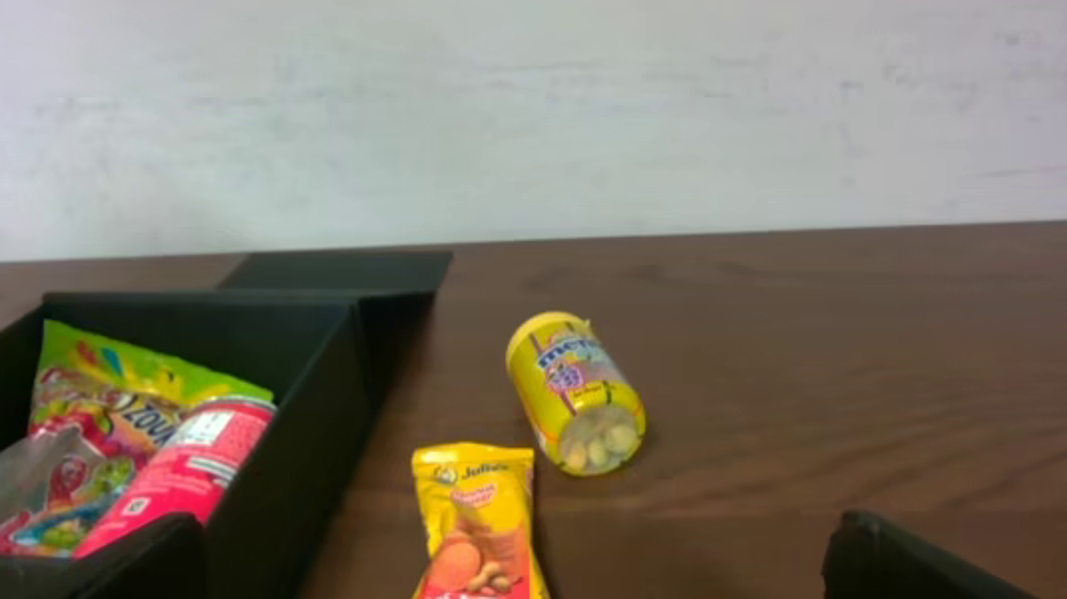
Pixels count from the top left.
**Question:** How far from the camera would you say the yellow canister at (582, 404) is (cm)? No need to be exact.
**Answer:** 31 cm

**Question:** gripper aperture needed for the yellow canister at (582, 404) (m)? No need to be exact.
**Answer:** 0.05 m

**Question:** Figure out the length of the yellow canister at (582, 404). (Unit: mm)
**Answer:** 95 mm

